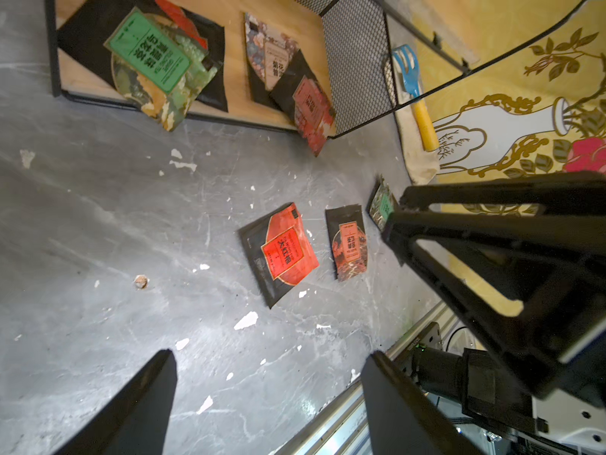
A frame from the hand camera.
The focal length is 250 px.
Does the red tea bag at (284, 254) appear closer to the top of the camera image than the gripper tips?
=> yes
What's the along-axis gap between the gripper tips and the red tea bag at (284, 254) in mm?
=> 171 mm
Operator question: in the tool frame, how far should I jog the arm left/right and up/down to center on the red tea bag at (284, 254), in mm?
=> 21 mm right / 68 mm down
